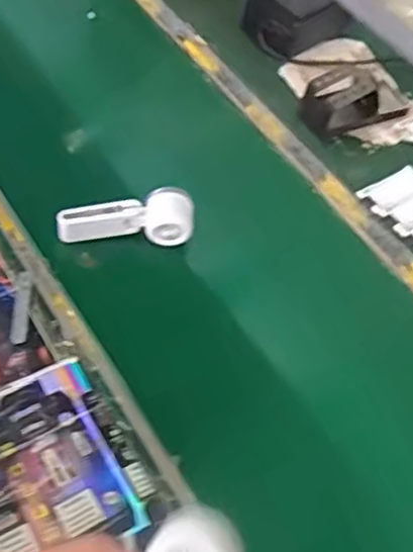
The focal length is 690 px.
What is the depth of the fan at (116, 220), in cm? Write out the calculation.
Edge pixels: (55, 217), (194, 216)
Physical size ≈ 17.7 cm
Size in the image = √((194 − 55)² + (217 − 216)²) = 139 px
Depth = focal length × physical size / size in the image = 690 × 17.7 / 139 = 87.9 cm
